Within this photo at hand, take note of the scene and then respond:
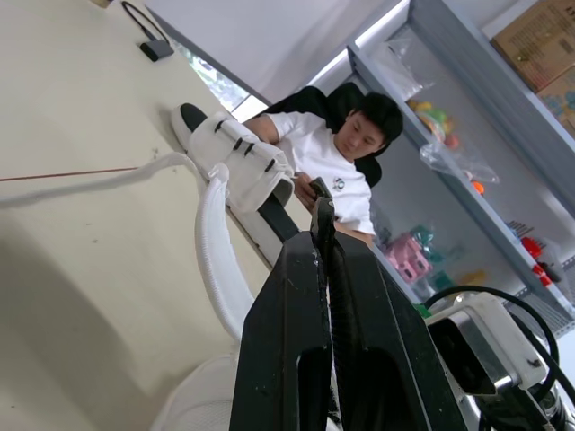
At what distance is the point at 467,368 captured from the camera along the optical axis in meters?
0.178

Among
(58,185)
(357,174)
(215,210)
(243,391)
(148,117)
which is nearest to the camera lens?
(243,391)

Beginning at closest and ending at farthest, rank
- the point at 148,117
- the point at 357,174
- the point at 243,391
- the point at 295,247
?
the point at 243,391 < the point at 295,247 < the point at 148,117 < the point at 357,174

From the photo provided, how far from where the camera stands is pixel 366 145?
1.236 m

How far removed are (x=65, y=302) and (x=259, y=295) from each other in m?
0.132

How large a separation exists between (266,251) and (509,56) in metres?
1.431

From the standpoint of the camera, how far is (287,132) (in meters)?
1.235

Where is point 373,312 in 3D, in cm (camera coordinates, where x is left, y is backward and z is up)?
(-1.6, -6.5, -1.8)

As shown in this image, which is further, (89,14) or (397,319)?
(89,14)

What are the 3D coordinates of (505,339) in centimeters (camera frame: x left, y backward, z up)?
(-10.7, -17.1, -6.1)

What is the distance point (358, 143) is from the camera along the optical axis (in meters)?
1.238

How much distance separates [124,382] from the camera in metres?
0.157

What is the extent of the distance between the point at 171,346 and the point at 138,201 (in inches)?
4.32

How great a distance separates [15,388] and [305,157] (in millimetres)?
1100

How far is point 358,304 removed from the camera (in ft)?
0.216

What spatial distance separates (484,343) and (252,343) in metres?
0.156

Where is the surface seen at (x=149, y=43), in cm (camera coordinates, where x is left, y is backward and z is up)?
(19.2, -48.7, 24.0)

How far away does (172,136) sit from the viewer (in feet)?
1.249

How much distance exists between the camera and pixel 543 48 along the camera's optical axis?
1.283 meters

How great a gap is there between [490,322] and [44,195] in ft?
0.791

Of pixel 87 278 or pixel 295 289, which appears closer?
pixel 295 289

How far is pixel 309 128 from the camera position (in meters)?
1.264
